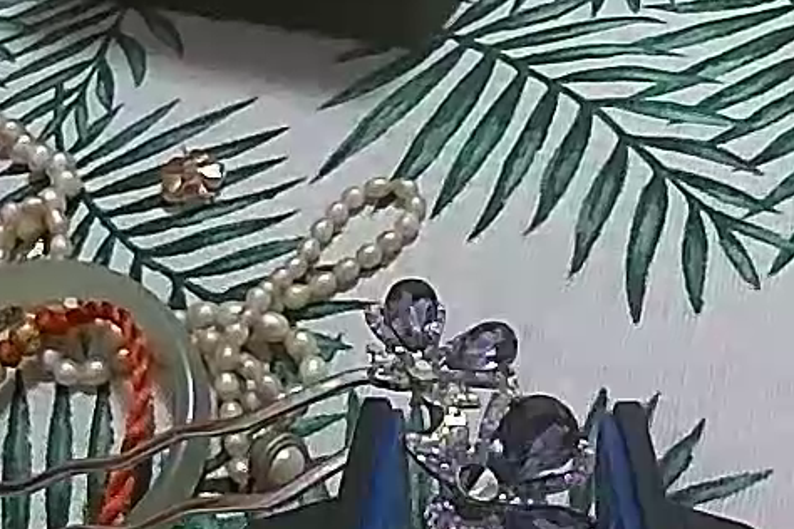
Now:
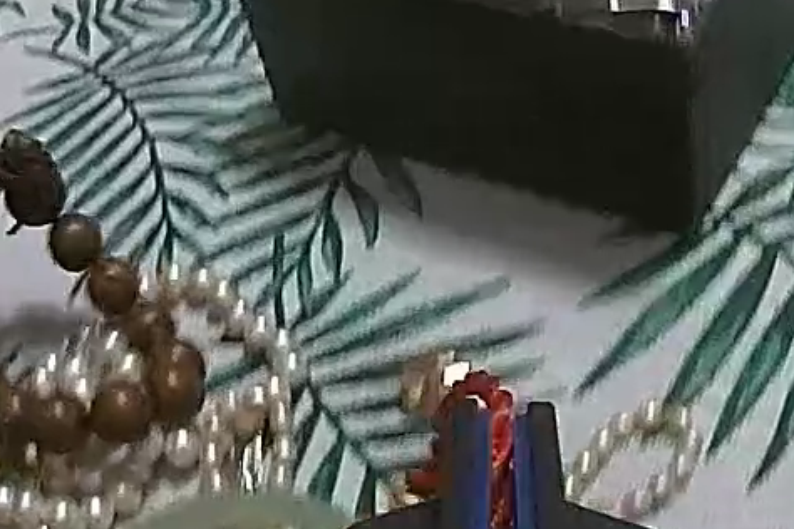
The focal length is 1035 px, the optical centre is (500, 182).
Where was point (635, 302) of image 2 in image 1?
[368, 102]
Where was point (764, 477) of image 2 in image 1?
[483, 229]
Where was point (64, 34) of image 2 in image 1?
out of view
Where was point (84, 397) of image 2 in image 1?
out of view
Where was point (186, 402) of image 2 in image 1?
out of view
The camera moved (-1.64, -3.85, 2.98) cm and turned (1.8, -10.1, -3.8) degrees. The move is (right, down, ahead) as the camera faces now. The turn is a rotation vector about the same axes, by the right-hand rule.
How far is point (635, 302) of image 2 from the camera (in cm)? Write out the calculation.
Same point in image 1: (368, 102)
Lens distortion: small
Without the rotation = (368, 102) rotated by (-1.8, 10.1, 3.8) degrees = (556, 133)
Disparity in y = 133 - 302 = -169 px
Pixels from centre = 133 - 182 = -49 px
Depth = (focal length * move down - pixels from centre * move ahead) / disparity = (1035 * (-3.85) - (-49) * 2.98) / (-169) = (-3984.75 - (-146.02)) / (-169) = -3838.73 / (-169) = 22.7 cm
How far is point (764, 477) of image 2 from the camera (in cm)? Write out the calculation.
Same point in image 1: (483, 229)
Lens distortion: too large to triangulate
Estimated depth ~ 18.8 cm
